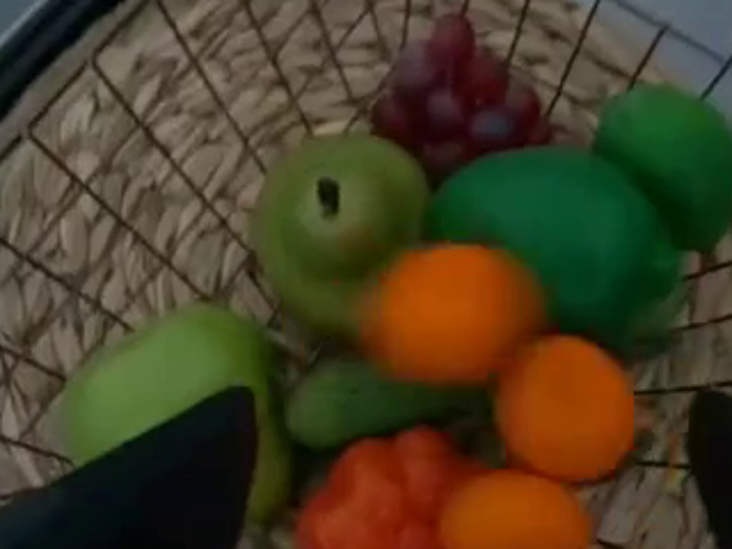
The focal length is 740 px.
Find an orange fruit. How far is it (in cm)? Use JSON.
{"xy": [563, 390], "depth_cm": 20.8}
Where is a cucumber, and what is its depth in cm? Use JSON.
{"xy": [351, 406], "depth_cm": 26.3}
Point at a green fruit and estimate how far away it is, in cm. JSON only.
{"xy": [666, 136], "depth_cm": 25.3}
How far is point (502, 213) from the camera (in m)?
0.235
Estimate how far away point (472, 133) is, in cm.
29.4
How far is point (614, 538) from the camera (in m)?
0.300
